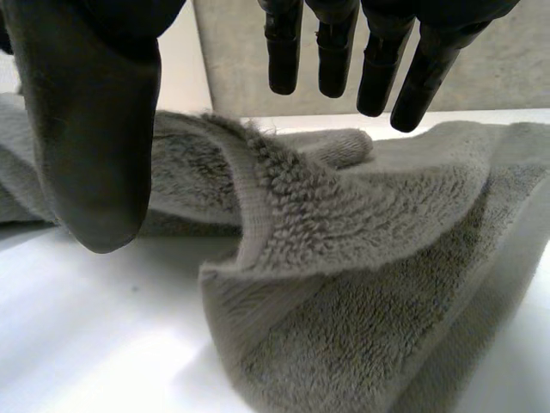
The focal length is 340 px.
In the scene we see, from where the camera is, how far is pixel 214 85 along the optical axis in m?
0.94

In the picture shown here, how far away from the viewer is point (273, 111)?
858mm

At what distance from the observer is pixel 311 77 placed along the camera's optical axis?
0.76m

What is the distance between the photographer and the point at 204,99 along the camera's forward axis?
3.047ft

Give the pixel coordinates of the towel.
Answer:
[361, 284]

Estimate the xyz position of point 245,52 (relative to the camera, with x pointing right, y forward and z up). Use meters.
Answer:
(-0.067, 0.842, 0.376)

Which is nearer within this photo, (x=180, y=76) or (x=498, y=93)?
(x=498, y=93)

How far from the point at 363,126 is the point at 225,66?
1.505 feet

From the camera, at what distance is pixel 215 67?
0.92 m

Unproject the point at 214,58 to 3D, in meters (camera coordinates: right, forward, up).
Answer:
(-0.155, 0.908, 0.389)

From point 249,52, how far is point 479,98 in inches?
20.52

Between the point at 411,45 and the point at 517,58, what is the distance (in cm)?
17.0

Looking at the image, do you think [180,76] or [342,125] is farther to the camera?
[180,76]

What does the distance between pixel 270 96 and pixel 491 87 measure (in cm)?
47.3

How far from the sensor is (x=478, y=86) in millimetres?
583

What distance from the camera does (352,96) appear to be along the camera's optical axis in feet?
2.36

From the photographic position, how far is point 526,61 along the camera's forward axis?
533mm
